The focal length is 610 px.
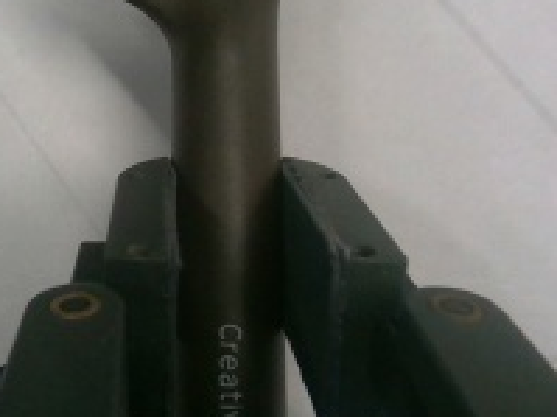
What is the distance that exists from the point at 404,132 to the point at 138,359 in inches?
3.31

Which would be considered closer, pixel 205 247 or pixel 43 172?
pixel 205 247

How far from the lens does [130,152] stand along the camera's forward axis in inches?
4.86

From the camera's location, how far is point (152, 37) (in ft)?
0.421

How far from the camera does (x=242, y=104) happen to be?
0.287ft

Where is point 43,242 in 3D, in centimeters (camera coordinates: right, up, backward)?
(-4.7, -0.7, -11.7)

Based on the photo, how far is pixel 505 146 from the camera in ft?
0.455

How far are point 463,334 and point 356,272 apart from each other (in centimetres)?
1.3

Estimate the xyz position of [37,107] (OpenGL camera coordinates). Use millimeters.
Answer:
(-50, 21, -121)

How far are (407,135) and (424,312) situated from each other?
68 mm

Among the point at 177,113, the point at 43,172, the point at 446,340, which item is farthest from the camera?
the point at 43,172

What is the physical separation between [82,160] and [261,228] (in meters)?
0.052

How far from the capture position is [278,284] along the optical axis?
8.9 centimetres

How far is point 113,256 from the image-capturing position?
2.73 inches

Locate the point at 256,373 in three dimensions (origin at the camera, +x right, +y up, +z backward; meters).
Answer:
(-0.003, -0.022, -0.084)

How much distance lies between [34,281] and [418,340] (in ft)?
0.257

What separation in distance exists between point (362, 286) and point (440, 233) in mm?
64

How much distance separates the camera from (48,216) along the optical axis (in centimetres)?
11.8

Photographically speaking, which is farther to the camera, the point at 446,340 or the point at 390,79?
the point at 390,79

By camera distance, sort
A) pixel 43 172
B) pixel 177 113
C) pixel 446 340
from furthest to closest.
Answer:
pixel 43 172 > pixel 177 113 > pixel 446 340

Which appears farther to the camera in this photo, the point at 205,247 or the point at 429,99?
the point at 429,99

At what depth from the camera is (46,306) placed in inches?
2.60

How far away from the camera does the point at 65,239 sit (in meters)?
0.118
